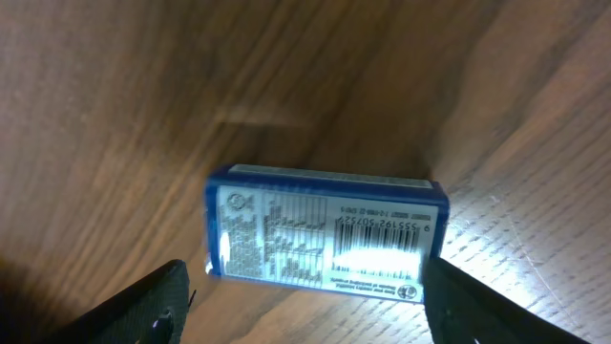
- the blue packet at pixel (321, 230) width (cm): 4.0
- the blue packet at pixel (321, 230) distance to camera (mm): 98
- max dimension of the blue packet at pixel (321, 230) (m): 0.074
